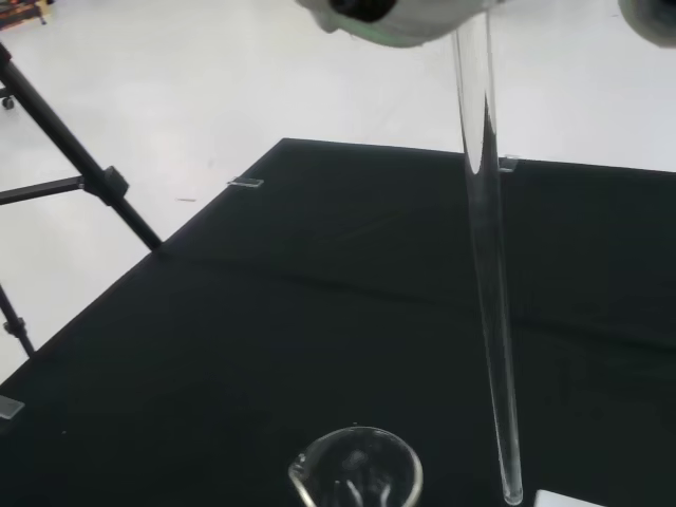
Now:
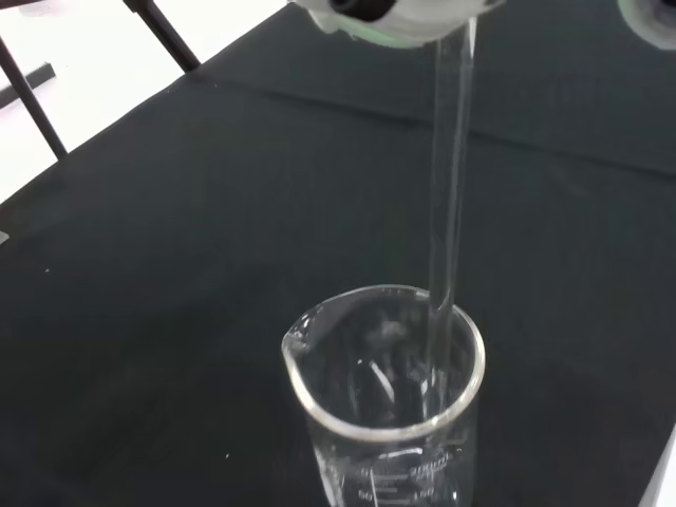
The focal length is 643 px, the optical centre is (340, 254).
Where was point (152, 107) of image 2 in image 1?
[130, 282]
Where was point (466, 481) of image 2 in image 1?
out of view
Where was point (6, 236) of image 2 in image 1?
[22, 404]
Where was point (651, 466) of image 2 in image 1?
out of view
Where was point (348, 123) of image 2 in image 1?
[294, 289]
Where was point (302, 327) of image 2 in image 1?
[300, 462]
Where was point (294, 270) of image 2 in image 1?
[268, 415]
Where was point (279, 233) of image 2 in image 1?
[252, 385]
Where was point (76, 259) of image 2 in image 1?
[87, 420]
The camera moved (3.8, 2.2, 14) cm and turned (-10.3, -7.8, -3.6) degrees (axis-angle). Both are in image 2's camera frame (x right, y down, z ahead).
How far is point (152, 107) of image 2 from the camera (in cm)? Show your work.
Match in image 1: (130, 282)
Lens distortion: small
Corrected for the turn = (130, 282) rotated by (10.3, 7.8, 3.6) degrees = (224, 156)
Shift in x = 224 - 152 = 72 px
Pixels from centre = 224 - 340 = -116 px
Depth = (focal length × move right - pixels from centre × move ahead) / shift = (643 × 3.8 - (-116) × 14) / 72 = (2443.4 - (-1624)) / 72 = 4067.4 / 72 = 56.5 cm
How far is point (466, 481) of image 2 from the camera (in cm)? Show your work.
Match in image 1: out of view, so can't triangulate
Estimated depth ≈ 24.9 cm
